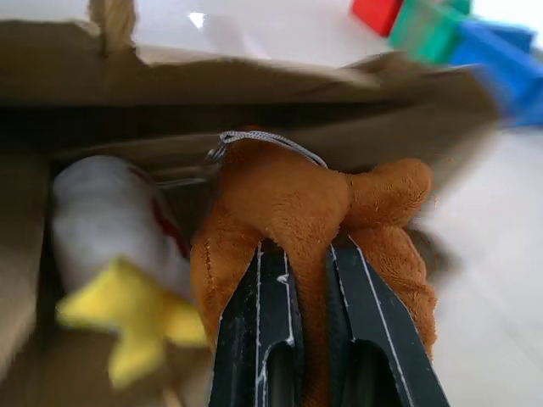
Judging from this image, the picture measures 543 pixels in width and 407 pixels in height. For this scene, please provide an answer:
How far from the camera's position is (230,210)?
0.107m

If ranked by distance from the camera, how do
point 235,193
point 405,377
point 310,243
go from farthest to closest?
point 235,193
point 310,243
point 405,377

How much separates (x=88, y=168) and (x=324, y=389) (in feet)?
0.438

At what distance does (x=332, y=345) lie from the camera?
0.062 metres

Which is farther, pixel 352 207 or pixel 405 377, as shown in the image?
pixel 352 207

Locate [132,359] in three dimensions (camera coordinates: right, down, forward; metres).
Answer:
(-0.046, 0.053, 0.113)

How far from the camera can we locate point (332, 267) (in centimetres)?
7.4

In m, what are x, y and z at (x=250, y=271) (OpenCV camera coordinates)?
(-0.004, 0.015, 0.073)

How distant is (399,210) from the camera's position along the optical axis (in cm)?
10.8

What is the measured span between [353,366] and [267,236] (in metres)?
0.039

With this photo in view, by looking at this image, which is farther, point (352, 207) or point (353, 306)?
point (352, 207)

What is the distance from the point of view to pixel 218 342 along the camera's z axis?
0.062 meters

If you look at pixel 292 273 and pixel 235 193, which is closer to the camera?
pixel 292 273

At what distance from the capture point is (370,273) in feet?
0.233

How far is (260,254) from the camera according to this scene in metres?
0.080

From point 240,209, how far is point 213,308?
0.099ft

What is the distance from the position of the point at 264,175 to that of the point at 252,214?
0.015m

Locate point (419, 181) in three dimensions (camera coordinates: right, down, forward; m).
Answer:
(0.052, -0.008, 0.113)

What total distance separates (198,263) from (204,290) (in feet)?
0.034

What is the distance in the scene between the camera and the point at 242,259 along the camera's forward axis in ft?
0.321

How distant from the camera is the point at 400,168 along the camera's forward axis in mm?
115

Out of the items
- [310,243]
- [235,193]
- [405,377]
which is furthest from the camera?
[235,193]

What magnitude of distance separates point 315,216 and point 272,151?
41 mm
